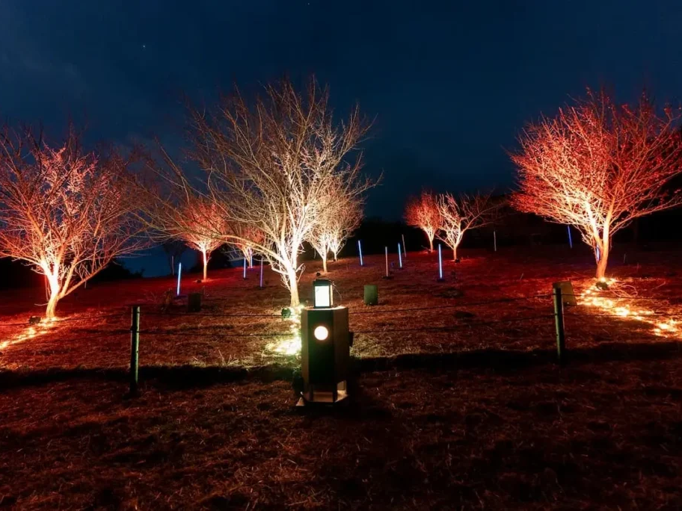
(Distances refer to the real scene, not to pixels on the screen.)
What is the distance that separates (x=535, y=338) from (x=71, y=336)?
387 inches

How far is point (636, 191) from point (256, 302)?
12040mm

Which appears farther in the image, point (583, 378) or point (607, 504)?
point (583, 378)

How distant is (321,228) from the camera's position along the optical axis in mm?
14511

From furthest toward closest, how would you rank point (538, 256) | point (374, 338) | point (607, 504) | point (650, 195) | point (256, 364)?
point (538, 256), point (650, 195), point (374, 338), point (256, 364), point (607, 504)

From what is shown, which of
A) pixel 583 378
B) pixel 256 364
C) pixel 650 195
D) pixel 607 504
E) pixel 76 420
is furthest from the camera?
pixel 650 195

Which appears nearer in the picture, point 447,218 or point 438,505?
point 438,505

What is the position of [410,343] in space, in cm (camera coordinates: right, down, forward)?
(123, 156, 656)

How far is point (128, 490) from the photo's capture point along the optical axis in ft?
9.14

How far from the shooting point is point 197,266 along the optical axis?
34271 millimetres

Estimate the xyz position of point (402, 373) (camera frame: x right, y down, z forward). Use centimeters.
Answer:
(88, 170, 532)

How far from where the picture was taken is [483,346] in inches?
243

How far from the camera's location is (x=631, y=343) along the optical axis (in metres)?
5.98

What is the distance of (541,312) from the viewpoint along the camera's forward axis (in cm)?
867

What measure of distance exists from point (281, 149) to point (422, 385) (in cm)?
685

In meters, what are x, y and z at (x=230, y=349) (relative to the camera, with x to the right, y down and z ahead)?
(-2.08, 1.76, 6.81)

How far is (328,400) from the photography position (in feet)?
13.8

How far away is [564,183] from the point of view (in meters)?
11.8

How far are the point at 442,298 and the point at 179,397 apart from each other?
805 cm

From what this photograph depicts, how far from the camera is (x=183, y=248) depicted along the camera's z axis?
114 feet

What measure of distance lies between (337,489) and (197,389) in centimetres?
304

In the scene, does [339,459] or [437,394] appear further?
[437,394]

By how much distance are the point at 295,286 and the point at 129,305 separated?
6.73 metres
